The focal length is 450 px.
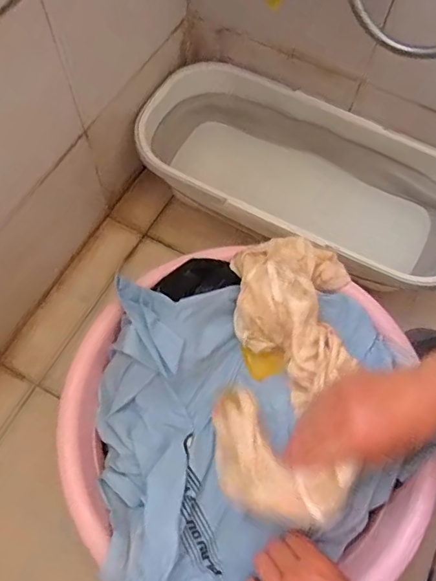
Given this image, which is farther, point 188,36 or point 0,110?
point 188,36

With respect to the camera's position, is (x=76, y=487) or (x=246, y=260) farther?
(x=246, y=260)

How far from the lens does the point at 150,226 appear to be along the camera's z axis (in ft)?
2.584

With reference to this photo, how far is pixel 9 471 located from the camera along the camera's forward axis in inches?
24.92

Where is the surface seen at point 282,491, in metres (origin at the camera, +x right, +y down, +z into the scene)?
(0.058, 0.182, 0.408)

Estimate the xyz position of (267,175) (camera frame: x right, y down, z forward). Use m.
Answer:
(0.094, -0.218, 0.855)

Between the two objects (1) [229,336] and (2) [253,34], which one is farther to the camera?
(2) [253,34]

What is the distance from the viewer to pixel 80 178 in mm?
696

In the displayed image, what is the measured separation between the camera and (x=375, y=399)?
39.7 cm

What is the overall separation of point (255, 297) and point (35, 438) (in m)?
0.403

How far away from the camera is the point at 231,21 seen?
2.269ft

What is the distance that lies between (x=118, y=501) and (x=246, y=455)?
16.2 cm

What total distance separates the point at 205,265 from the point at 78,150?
11.29 inches

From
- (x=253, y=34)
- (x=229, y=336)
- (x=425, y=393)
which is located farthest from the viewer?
(x=253, y=34)

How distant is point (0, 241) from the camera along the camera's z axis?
0.645m

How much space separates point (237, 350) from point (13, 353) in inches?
14.35

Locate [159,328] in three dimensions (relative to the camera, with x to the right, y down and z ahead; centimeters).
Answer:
(-6.6, 4.2, 50.4)

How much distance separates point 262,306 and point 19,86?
1.414ft

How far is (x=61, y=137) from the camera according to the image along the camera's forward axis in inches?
25.13

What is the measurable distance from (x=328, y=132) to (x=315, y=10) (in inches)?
7.97

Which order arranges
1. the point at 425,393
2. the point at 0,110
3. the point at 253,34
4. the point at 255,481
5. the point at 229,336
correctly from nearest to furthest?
the point at 425,393 < the point at 255,481 < the point at 229,336 < the point at 0,110 < the point at 253,34

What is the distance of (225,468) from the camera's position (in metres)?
0.436

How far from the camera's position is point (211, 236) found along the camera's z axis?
81.1cm
